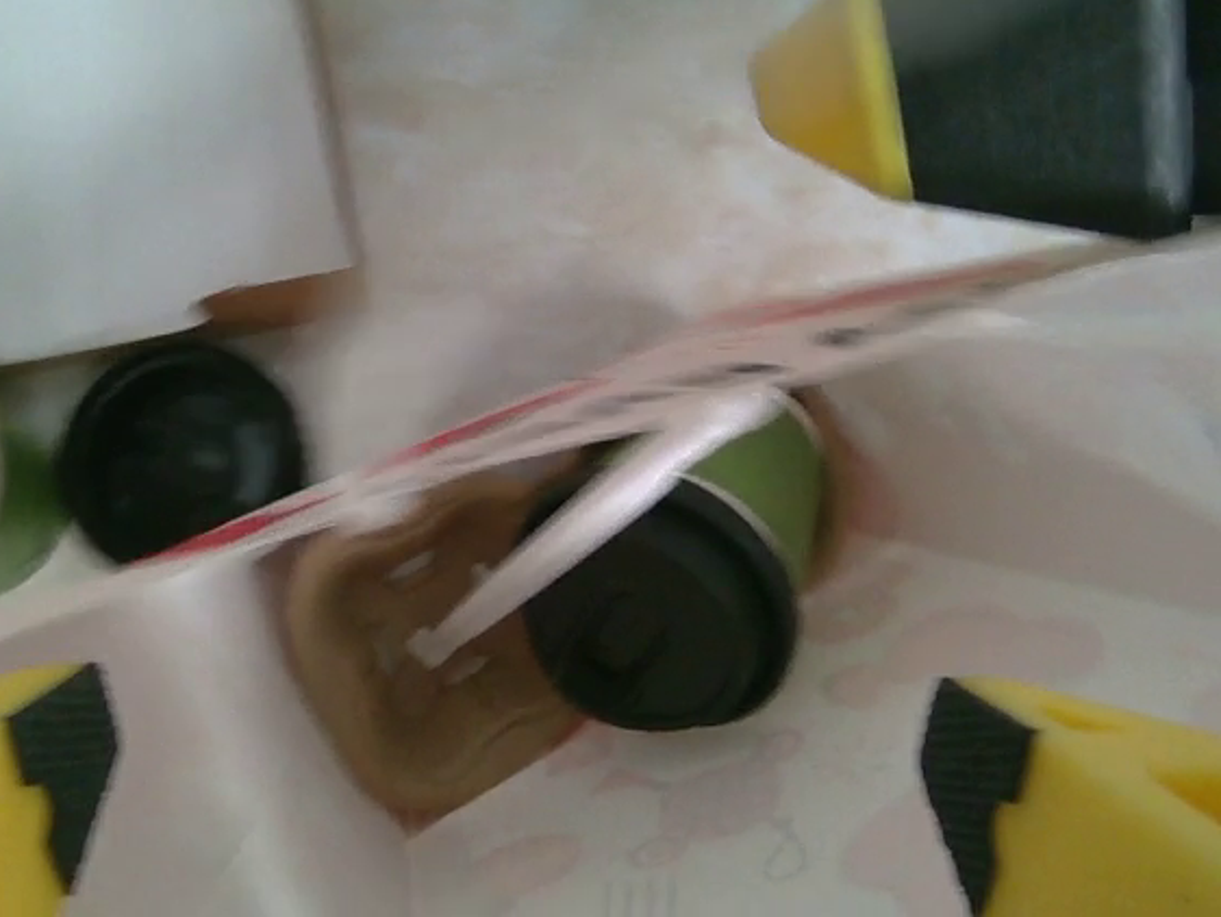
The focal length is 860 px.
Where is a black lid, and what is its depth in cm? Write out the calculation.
Position in the image: (181, 444)
Endpoints: (62, 490), (281, 393)
Size in pixels = √((281 − 62)² + (490 − 393)²) = 240 px
Real size ≈ 8.5 cm
Depth = focal length × real size / size in pixels = 860 × 8.5 / 240 = 30.5 cm
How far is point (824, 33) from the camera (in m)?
0.13
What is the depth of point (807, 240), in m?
0.40
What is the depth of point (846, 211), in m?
0.41
